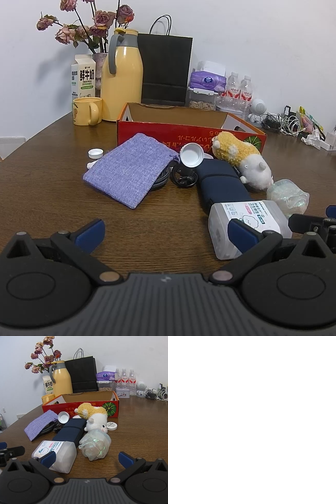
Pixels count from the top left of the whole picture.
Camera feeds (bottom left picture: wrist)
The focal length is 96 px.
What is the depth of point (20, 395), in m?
0.978
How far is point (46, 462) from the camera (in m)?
0.102
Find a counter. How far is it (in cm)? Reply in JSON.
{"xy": [145, 434], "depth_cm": 25.7}
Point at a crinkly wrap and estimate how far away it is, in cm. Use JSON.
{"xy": [95, 446], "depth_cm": 17.0}
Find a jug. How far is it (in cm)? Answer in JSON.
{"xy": [61, 381], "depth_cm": 56.6}
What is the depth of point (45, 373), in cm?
78.7
